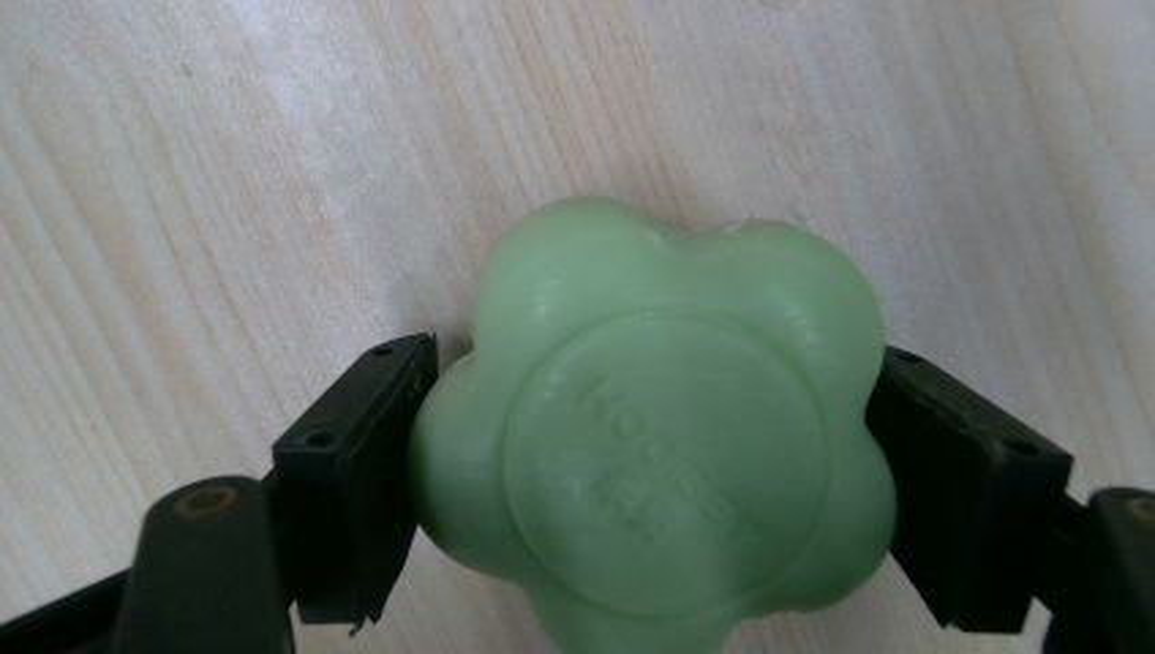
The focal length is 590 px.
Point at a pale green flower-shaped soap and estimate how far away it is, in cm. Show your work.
Location: (652, 472)
Endpoints: (415, 426), (862, 426)
Apparent span = 862 − 415 = 447 px
Real span ≈ 5.0 cm
Distance from the camera = focal length × real span ÷ apparent span = 590 × 5.0 ÷ 447 = 6.6 cm
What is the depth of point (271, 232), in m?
0.101
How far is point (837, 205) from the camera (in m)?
0.098
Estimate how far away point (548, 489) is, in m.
0.062
